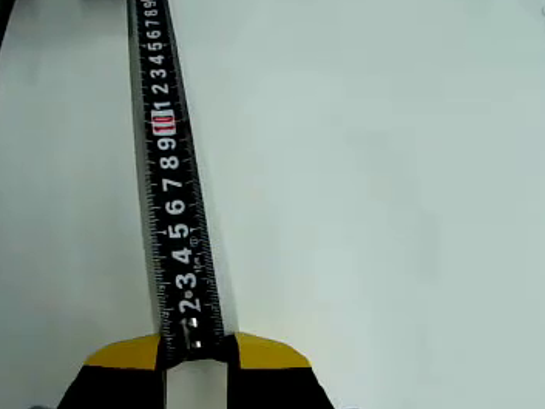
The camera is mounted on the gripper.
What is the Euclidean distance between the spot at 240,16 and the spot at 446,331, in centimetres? 21.9
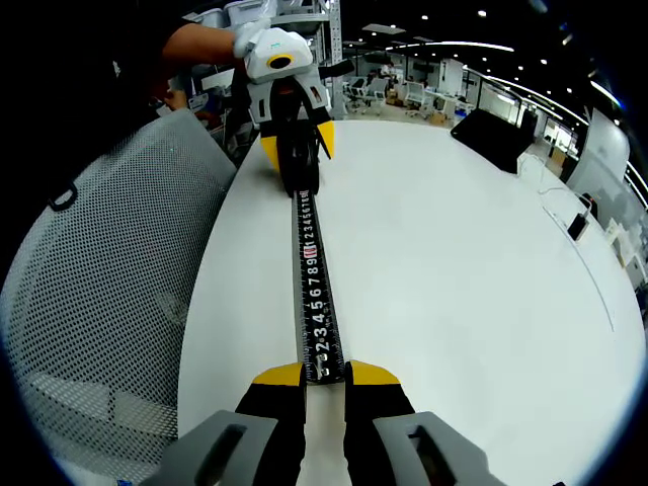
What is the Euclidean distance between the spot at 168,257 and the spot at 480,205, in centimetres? 39.8
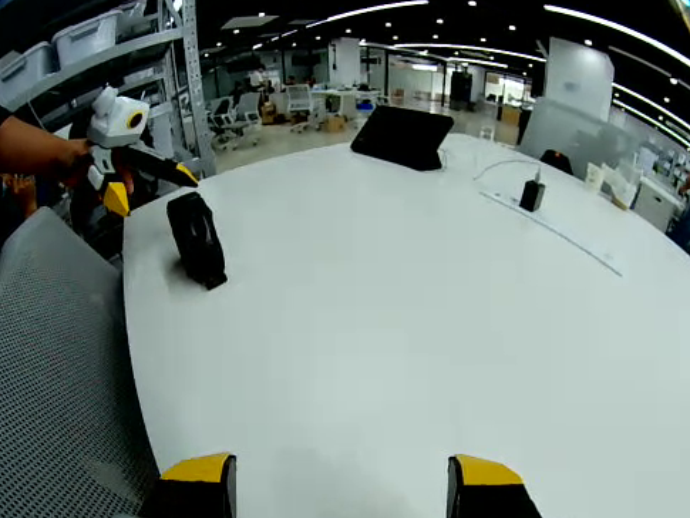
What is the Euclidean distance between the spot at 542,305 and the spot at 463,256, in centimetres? 10.9
